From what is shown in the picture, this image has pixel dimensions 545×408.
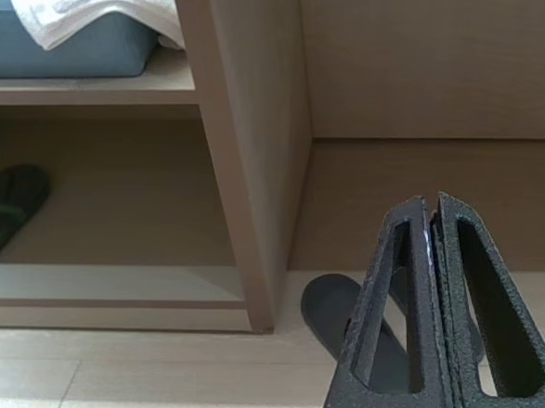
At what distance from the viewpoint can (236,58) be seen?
718 mm

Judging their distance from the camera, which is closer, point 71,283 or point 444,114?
point 71,283

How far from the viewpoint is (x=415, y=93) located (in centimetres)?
121.3

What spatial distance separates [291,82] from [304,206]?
0.788ft

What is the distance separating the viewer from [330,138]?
131.8 cm

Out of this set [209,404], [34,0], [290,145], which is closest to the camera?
[34,0]

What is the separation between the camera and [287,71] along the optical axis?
1025mm

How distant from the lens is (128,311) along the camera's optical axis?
0.96 m

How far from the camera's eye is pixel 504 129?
1.22 metres

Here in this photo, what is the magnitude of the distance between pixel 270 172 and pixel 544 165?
0.61 meters

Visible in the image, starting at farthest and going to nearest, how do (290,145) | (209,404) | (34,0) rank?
(290,145), (209,404), (34,0)

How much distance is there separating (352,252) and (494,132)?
1.446ft

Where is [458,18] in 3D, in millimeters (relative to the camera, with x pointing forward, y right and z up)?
(1104, 348, 348)

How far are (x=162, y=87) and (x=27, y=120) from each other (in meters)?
0.76

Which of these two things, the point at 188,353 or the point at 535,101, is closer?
the point at 188,353

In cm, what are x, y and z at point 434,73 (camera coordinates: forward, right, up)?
(118.0, 32.3, 26.0)

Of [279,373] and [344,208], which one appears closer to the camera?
[279,373]

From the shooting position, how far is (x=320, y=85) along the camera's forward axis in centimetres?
124.2

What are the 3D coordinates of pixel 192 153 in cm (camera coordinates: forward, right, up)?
(120.9, -14.4, 9.6)

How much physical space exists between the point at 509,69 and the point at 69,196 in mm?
859

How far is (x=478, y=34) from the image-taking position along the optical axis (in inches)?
43.80

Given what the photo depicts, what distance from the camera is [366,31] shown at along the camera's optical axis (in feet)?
3.79

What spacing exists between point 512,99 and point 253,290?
0.68 m
